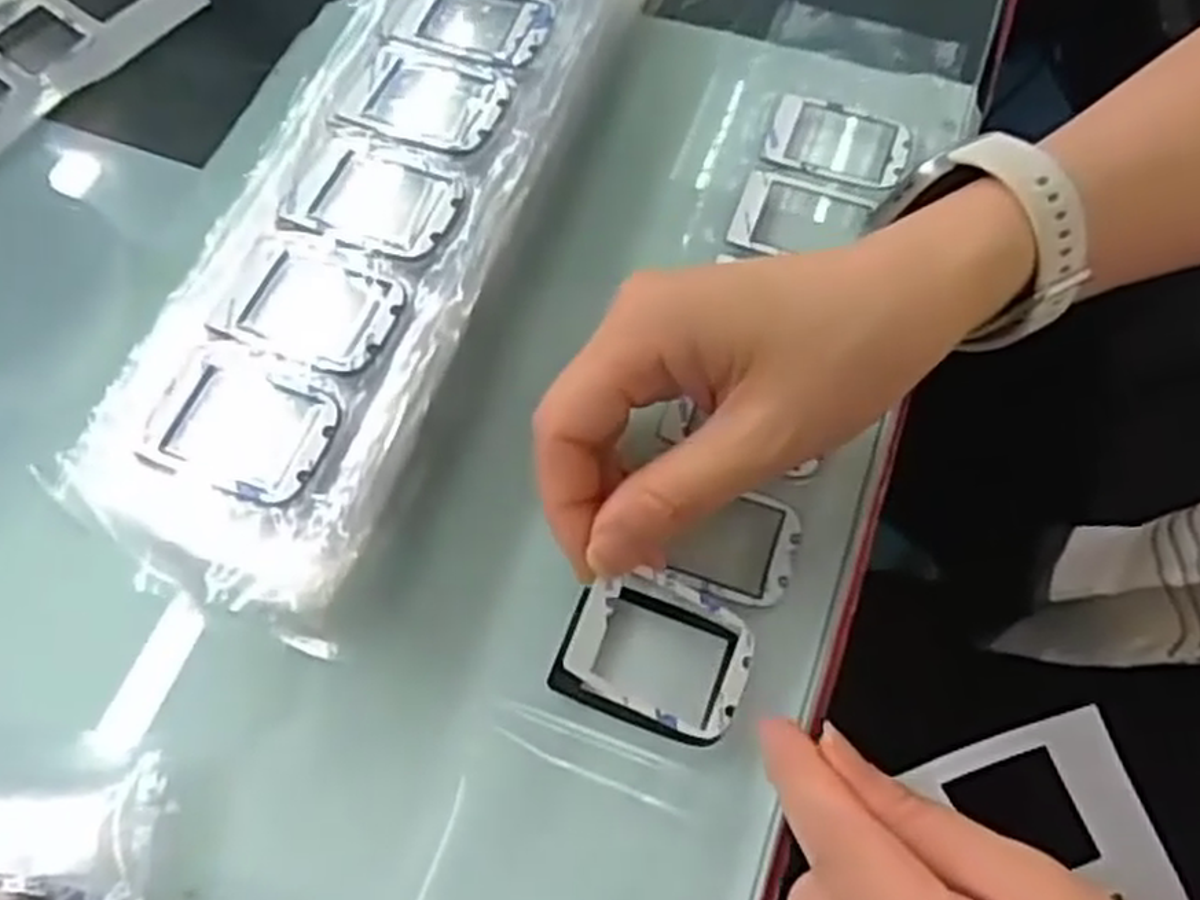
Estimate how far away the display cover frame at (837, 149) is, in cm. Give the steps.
Edges: (769, 125), (909, 166)
Actual size ≈ 5.5 cm
Size in pixels = √((909 − 769)² + (166 − 125)²) = 146 px
Focal length ≈ 1010 px
Distance from the camera = focal length × actual size / size in pixels = 1010 × 5.5 / 146 = 38.0 cm
